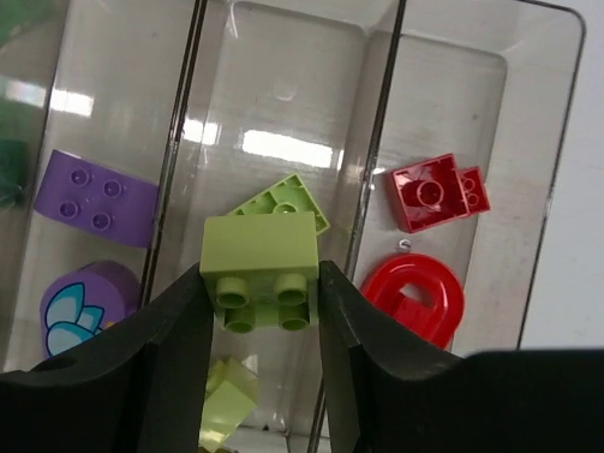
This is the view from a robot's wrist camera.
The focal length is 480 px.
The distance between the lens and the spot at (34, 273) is 240mm.
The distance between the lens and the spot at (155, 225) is 187mm.
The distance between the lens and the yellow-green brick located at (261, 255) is 130mm.
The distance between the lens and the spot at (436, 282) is 243mm.
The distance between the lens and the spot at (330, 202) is 252mm.
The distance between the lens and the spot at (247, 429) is 257mm.
